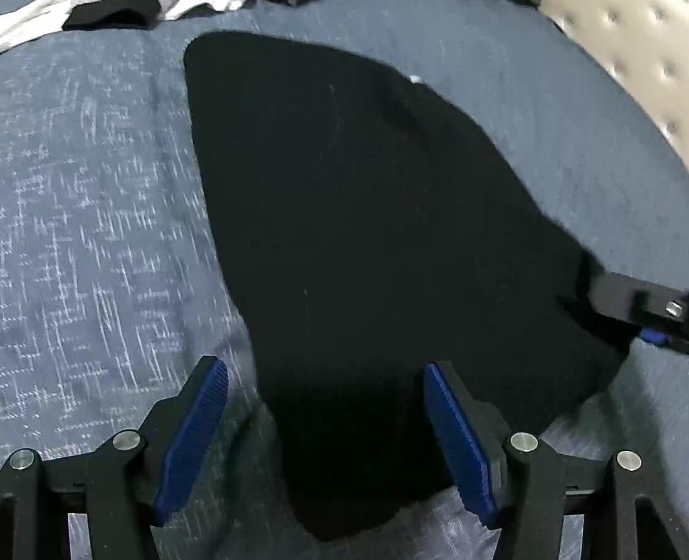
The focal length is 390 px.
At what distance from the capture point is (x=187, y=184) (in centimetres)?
20.1

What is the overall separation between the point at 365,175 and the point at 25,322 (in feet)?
0.662

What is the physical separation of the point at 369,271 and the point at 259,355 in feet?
0.229

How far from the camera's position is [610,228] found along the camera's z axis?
355mm

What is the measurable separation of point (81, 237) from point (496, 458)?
199 millimetres

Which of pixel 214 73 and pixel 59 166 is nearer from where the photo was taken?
pixel 59 166

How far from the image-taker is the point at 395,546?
0.481 feet

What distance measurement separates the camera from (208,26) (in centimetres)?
29.0

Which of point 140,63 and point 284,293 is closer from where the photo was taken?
point 284,293

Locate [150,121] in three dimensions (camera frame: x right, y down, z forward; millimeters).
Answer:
(-125, -102, 211)

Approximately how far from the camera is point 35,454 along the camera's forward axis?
0.059 meters

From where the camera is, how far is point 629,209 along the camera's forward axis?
1.316ft

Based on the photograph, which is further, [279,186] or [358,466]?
[279,186]

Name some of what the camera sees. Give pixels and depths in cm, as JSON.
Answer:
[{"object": "blue bedspread", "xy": [10, 210], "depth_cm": 14.9}]

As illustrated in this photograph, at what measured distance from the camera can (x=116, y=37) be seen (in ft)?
0.792

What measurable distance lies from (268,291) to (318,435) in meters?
0.070

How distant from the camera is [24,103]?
0.178 meters

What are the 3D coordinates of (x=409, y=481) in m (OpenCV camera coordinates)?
(0.030, 0.092, 0.157)
